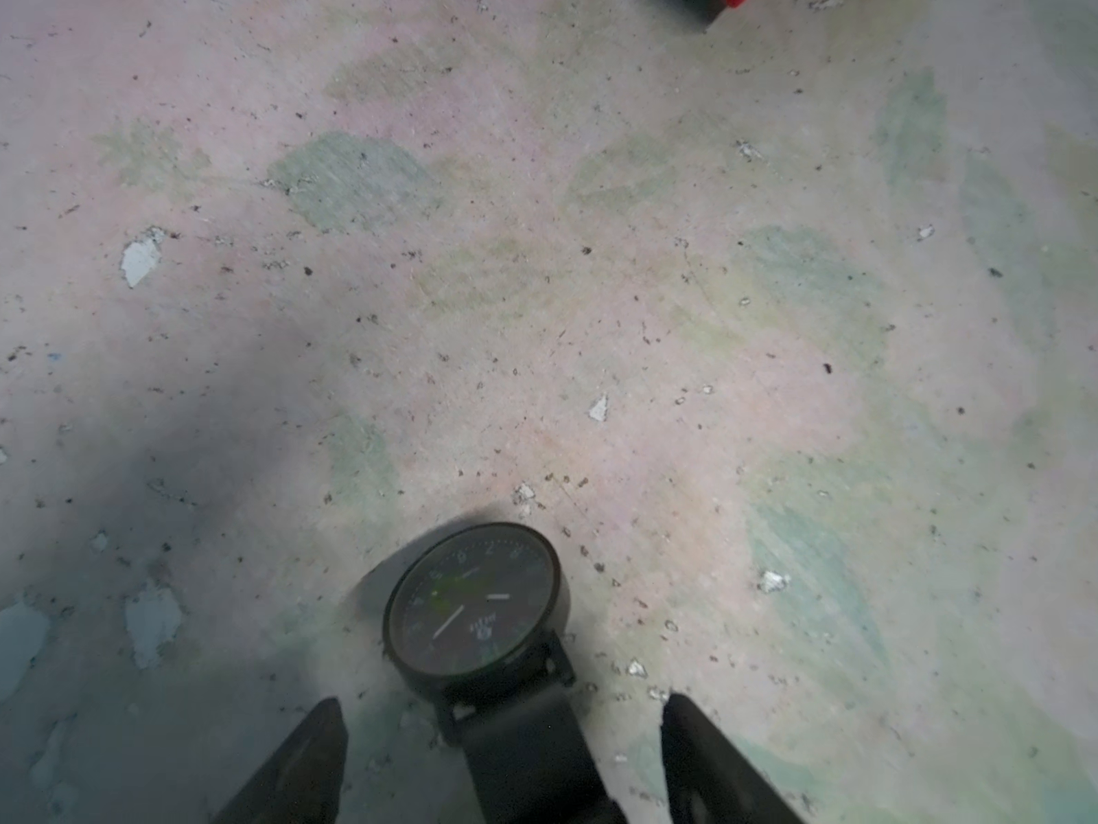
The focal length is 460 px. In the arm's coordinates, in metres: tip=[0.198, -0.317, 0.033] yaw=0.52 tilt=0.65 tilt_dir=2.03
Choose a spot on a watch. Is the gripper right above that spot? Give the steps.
Watch: pixel (474, 603)
Where the gripper would land: (503, 703)
Offset right in the image ≈ -0.006 m
Offset up in the image ≈ 0.020 m
Image right, in the arm's axes = (cos(yaw), sin(yaw)) = (cos(0.52), sin(0.52)) = (0.868, 0.497)
Image up, in the arm's axes = (-sin(yaw), cos(yaw)) = (-0.497, 0.868)
Move = offset right · image right + offset up · image up = -0.006 · (0.868, 0.497) + 0.020 · (-0.497, 0.868) = (-0.015, 0.014) m
New position = tip + move = (0.198, -0.317) + (-0.015, 0.014) = (0.183, -0.303) m
Distance to move = √((-0.015)² + 0.014²) = 0.021 m
Lined up (within 0.02 m)? 0.021 ≥ 0.02, so no
